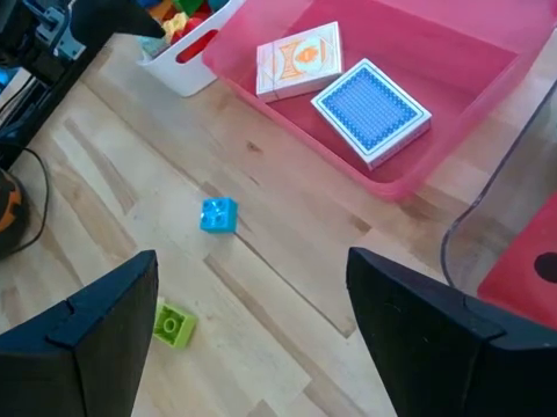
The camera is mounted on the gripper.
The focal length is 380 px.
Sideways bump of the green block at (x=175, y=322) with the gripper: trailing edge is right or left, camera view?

Right

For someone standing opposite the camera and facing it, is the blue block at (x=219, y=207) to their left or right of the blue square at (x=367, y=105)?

Right

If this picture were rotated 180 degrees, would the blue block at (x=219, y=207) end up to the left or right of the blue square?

Right

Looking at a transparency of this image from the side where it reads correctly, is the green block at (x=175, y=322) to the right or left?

Left

